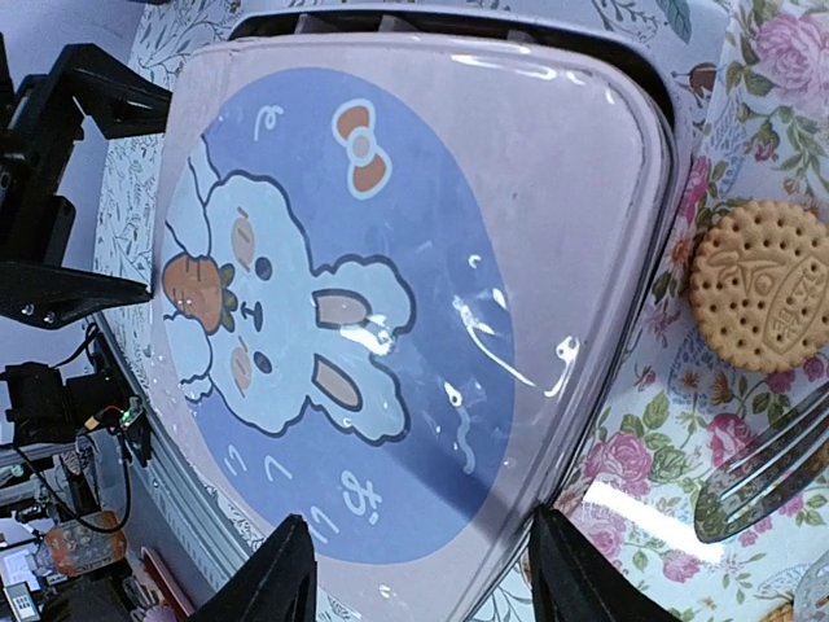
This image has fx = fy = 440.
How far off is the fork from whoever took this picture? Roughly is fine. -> ~9 centimetres
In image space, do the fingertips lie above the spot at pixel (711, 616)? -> Yes
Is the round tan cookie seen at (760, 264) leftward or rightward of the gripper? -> Right
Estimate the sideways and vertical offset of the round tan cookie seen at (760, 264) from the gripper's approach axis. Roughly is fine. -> Right 9 centimetres / up 6 centimetres
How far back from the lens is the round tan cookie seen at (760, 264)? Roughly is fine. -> ~9 centimetres
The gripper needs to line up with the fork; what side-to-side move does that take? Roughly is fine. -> Right 9 centimetres
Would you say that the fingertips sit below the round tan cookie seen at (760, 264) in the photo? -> Yes
